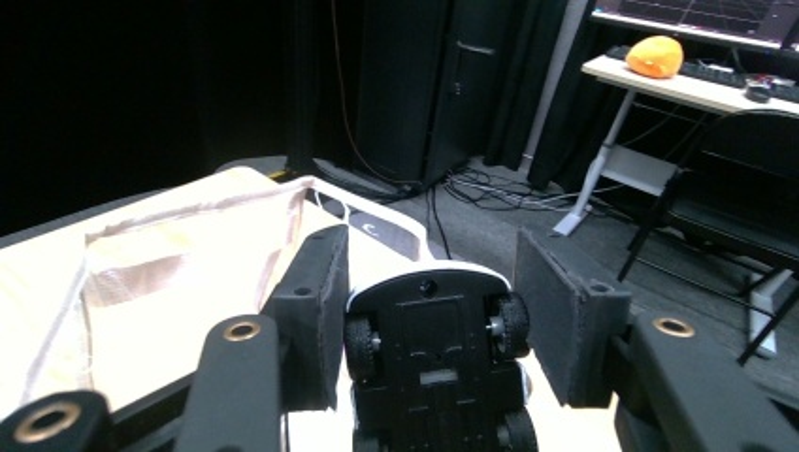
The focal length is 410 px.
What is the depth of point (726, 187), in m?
1.355
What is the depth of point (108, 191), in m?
1.345
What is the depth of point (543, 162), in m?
1.974
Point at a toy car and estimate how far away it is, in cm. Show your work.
Position in the image: (434, 362)
Edge pixels: (348, 365), (514, 358)
Size in pixels = sqrt((514 - 348)**2 + (365 - 358)**2) = 166 px
Physical size ~ 3.7 cm
Depth = focal length * physical size / size in pixels = 410 * 3.7 / 166 = 9.1 cm
